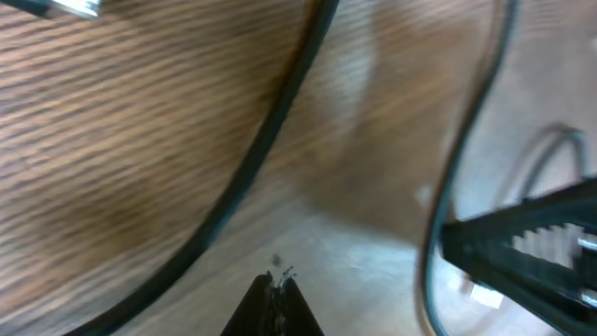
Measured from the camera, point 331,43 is 4.9 inches away.
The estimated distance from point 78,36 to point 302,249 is 3.9 inches.
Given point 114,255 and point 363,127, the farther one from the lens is point 363,127.
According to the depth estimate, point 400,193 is 6.6 inches from the camera.
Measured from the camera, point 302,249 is 5.4 inches away.
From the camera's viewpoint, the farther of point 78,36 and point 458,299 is point 458,299.
